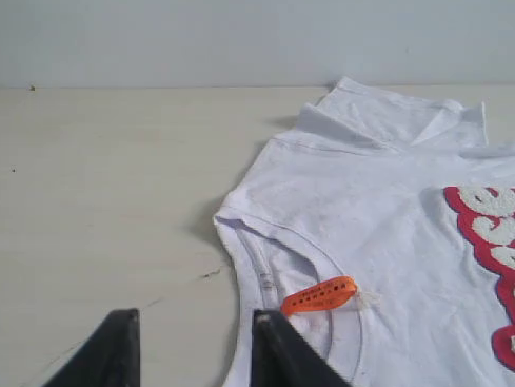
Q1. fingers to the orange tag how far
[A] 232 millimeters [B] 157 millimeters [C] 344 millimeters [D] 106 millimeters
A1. [A]

